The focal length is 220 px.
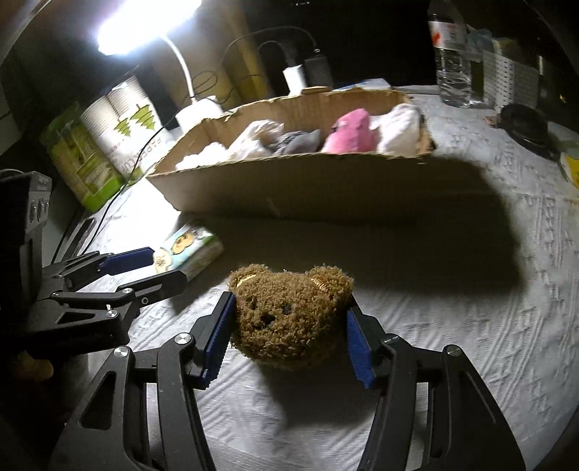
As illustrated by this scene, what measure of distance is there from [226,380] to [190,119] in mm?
441

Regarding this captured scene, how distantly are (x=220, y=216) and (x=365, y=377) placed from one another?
7.91 inches

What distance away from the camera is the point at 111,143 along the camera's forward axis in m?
0.316

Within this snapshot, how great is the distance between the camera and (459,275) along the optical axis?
4.59 inches

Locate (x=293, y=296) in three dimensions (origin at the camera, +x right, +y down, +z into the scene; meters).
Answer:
(0.003, 0.028, 0.104)

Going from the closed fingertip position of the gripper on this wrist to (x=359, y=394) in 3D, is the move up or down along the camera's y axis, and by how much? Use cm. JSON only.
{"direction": "down", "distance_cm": 5.1}

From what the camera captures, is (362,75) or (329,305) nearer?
(329,305)

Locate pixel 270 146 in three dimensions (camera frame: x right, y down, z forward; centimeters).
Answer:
(-1.7, -9.6, 22.1)

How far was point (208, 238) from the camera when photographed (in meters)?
0.174

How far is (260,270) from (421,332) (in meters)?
0.105

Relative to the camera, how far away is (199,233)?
179mm

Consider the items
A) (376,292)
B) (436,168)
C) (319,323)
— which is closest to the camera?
(319,323)

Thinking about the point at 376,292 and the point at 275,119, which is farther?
the point at 275,119

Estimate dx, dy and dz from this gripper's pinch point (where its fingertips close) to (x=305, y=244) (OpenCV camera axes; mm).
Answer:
(13, -31, 44)

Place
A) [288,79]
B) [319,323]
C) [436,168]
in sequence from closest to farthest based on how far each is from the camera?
[319,323], [436,168], [288,79]

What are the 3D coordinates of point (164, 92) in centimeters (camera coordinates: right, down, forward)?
(-34.8, -41.0, 46.5)

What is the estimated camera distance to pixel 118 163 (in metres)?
0.354

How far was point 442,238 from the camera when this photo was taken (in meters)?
0.137

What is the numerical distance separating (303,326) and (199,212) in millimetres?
192

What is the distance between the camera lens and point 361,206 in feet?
0.484

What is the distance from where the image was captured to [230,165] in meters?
0.145

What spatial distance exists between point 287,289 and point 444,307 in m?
0.101

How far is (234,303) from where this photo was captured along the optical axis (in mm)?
110

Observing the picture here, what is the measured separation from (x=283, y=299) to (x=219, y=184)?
0.366 feet

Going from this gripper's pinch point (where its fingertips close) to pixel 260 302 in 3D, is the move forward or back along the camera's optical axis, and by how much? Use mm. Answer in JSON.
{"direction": "back", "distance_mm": 23}

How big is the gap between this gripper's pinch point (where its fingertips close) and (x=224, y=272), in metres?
0.073

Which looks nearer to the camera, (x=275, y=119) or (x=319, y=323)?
(x=319, y=323)
